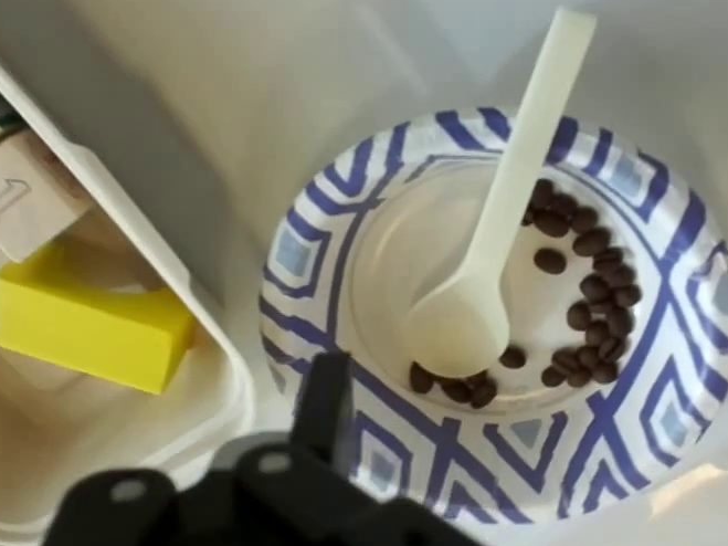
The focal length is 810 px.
> distance from camera to the spoon at (508,198)? No need to be exact.
23 centimeters.
> Camera distance of the yellow block at (87,331)? No need to be exact.
28 centimeters.
> distance camera the bowl at (662,348)
No need to be exact.
26 centimeters.
